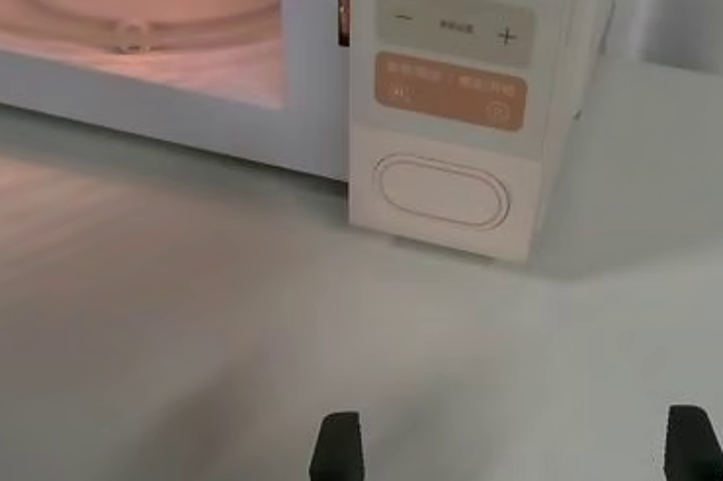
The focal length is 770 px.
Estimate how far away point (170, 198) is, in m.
0.36
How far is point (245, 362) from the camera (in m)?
0.29
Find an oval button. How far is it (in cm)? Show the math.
Pixel: (432, 190)
Opposite edges: (376, 176), (508, 207)
Size in the image = sqrt((508 - 376)^2 + (207 - 176)^2) = 136 px
Physical size ≈ 5.7 cm
Distance from the camera = focal length * physical size / size in the image = 770 * 5.7 / 136 = 32.3 cm
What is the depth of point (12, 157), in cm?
37.8
